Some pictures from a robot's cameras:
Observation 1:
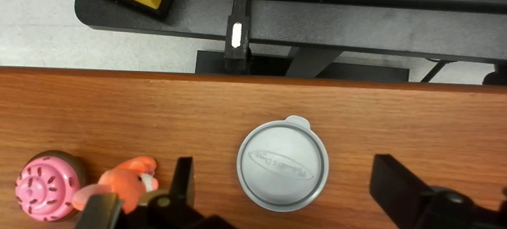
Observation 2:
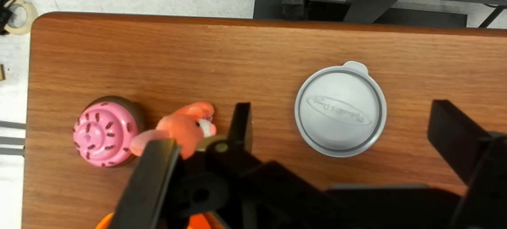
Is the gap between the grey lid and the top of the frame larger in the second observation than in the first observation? no
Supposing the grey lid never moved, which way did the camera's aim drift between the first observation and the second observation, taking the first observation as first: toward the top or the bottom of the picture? the bottom
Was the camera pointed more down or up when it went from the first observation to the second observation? down
